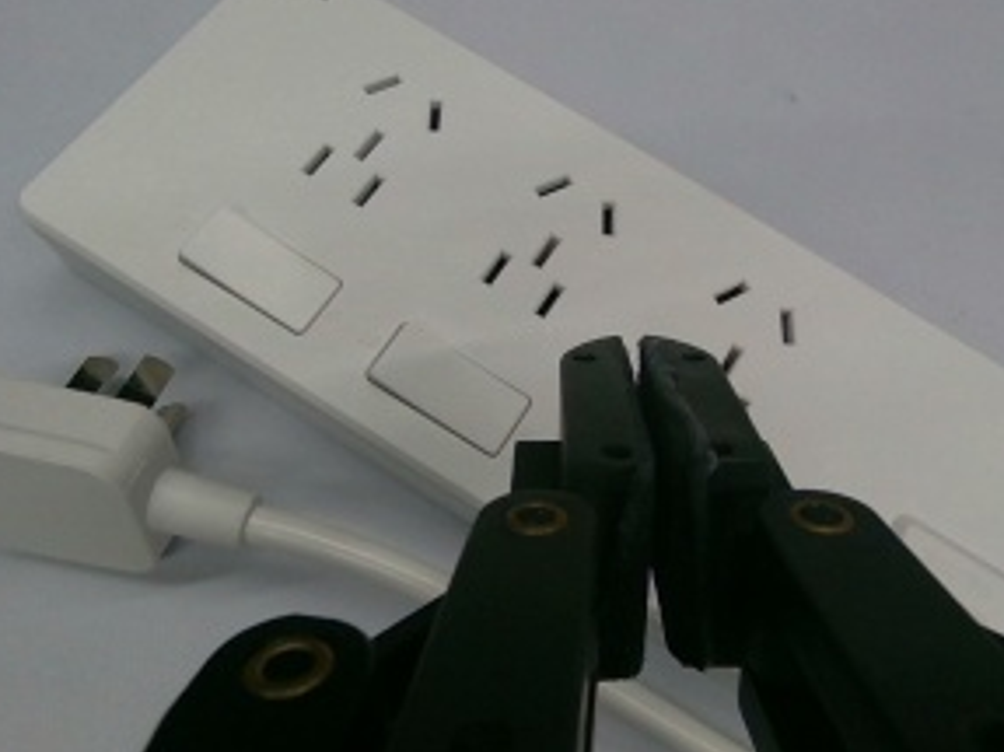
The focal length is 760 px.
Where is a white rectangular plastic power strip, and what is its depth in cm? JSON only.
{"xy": [365, 211], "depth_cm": 15.4}
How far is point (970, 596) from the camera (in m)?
0.143
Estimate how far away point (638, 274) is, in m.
0.157
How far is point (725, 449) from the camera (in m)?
0.082
